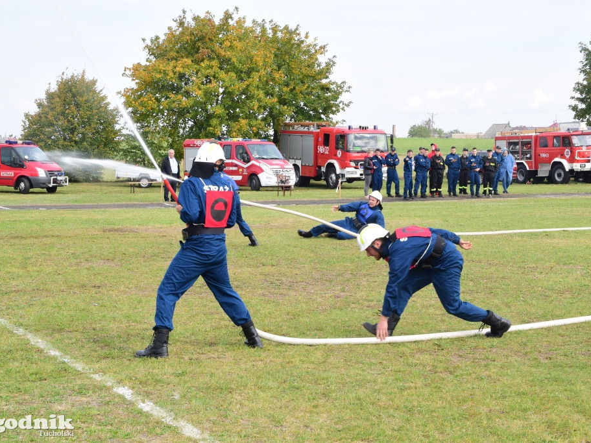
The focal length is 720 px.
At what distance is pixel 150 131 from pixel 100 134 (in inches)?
267

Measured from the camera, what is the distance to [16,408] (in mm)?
4999

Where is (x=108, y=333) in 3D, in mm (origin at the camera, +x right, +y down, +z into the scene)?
(-1843, 1103, 7047)

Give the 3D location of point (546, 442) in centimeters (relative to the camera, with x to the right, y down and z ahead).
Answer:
(158, 139, 453)

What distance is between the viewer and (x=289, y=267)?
1102 centimetres

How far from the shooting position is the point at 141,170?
9927mm

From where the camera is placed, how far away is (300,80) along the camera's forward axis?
41097 mm

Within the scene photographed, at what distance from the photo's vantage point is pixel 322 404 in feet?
17.0

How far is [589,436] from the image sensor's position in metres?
4.61

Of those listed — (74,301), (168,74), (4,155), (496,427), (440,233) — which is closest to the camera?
(496,427)

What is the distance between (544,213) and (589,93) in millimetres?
27472

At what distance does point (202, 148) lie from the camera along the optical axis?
645 centimetres

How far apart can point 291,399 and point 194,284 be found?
467 cm

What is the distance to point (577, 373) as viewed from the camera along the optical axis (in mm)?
5836

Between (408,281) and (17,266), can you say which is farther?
(17,266)

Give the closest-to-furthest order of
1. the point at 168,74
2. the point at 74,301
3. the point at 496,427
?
the point at 496,427 → the point at 74,301 → the point at 168,74

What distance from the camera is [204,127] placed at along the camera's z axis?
1523 inches

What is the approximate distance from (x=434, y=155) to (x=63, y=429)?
2291cm

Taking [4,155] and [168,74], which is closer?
[4,155]

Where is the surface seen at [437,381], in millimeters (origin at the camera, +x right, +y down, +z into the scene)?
(1122, 1260, 5682)

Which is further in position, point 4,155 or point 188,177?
point 4,155

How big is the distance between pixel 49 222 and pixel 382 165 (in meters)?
12.2

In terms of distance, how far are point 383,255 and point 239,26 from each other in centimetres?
3498
